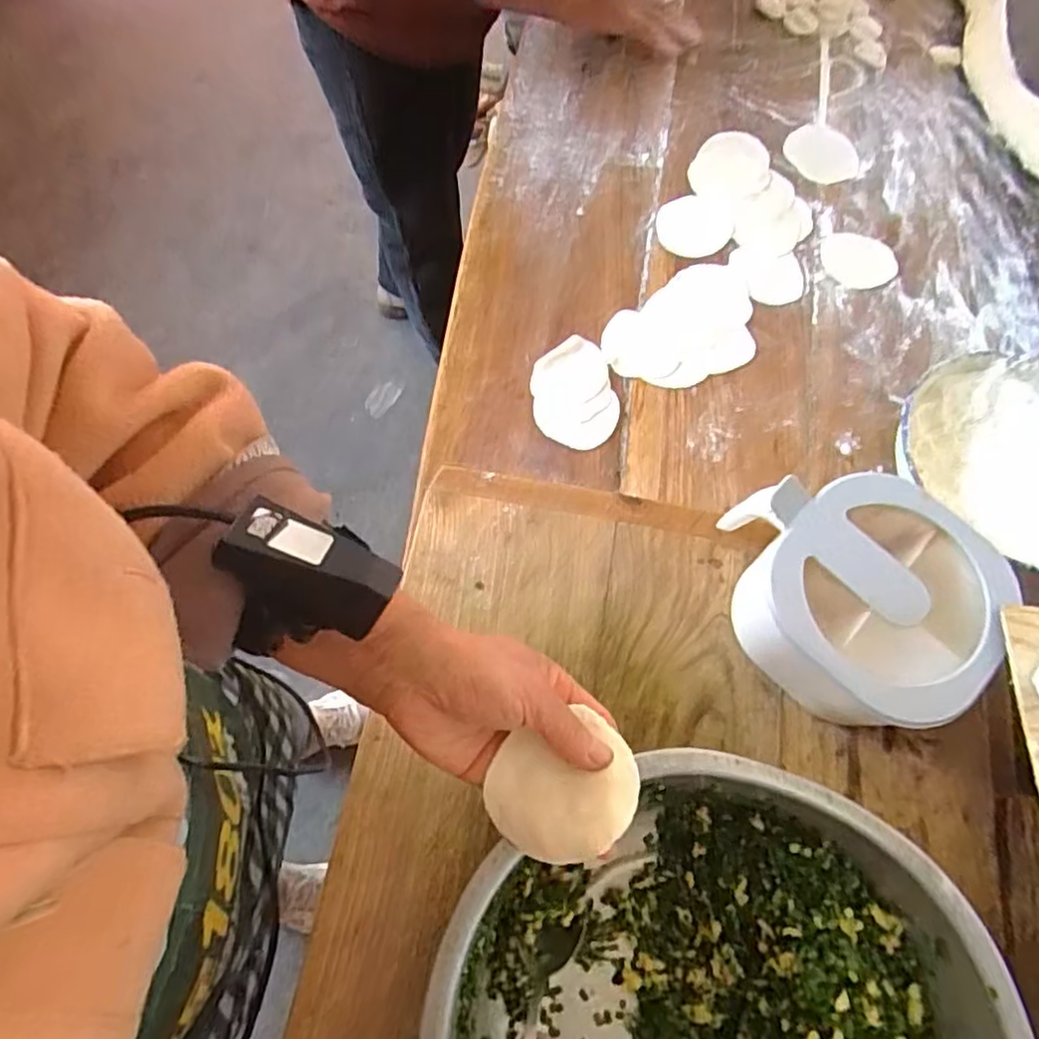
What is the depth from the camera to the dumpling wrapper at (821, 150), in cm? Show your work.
Edges: (783, 155), (858, 155)
Real size across the view ≈ 7.9 cm
Apparent size = 858 - 783 = 75 px
Focal length ≈ 660 px
Distance = focal length · real size / apparent size = 660 · 7.9 / 75 = 69.5 cm
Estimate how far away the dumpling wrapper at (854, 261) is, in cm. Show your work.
Edges: (820, 263), (898, 263)
Real size across the view ≈ 7.6 cm
Apparent size = 898 - 820 = 78 px
Distance = focal length · real size / apparent size = 660 · 7.6 / 78 = 64.3 cm
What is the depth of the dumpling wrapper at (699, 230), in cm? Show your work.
Edges: (654, 227), (733, 227)
Real size across the view ≈ 7.8 cm
Apparent size = 733 - 654 = 79 px
Distance = focal length · real size / apparent size = 660 · 7.8 / 79 = 65.2 cm
